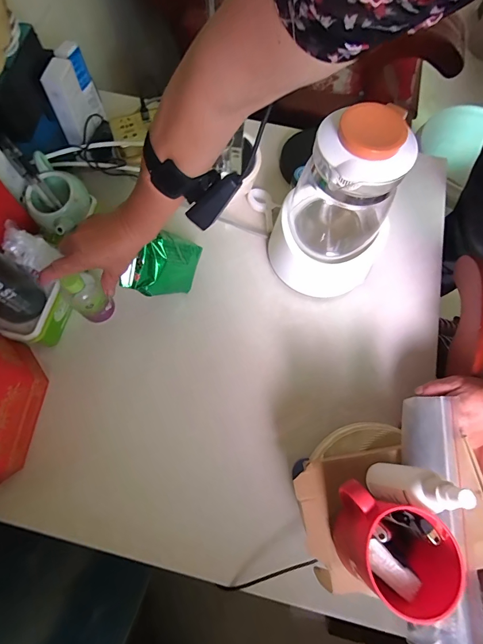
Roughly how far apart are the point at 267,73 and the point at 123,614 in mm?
853

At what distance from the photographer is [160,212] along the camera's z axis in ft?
1.28

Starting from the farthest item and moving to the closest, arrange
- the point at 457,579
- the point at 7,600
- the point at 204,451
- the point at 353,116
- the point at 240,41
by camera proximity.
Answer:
the point at 7,600, the point at 204,451, the point at 353,116, the point at 457,579, the point at 240,41

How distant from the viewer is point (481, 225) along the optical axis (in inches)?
24.64

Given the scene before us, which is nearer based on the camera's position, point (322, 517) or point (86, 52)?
point (322, 517)

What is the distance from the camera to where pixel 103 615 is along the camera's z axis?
0.62 metres

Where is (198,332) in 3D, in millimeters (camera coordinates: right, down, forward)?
(-69, 17, 550)

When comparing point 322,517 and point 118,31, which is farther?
point 118,31

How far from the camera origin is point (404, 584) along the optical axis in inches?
11.70

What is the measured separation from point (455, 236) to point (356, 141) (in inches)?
16.59

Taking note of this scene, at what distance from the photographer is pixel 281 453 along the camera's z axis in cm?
48.9

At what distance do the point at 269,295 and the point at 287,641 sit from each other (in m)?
0.93

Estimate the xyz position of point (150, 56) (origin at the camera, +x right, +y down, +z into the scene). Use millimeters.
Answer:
(-246, -719, 919)

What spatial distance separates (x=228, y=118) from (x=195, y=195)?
10.1 cm

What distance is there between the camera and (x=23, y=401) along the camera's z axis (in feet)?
1.52

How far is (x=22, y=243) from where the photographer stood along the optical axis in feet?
1.44

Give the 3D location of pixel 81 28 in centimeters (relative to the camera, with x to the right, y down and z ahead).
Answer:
(-34.7, -63.8, 73.8)

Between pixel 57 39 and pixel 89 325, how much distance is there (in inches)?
25.29

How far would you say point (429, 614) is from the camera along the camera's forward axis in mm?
272

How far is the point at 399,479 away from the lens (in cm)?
33.2

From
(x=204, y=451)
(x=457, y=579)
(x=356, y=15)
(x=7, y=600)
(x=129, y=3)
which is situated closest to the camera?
(x=356, y=15)

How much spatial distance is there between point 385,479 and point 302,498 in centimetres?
9.7
